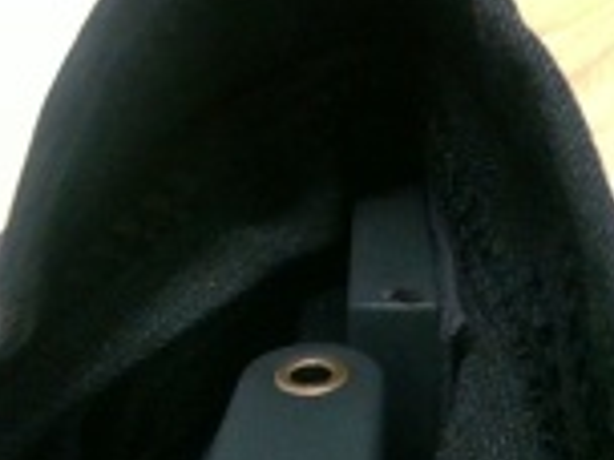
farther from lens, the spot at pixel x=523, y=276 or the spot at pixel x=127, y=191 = spot at pixel x=127, y=191
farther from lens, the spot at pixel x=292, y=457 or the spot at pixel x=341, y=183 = spot at pixel x=341, y=183
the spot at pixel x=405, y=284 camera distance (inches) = 3.5
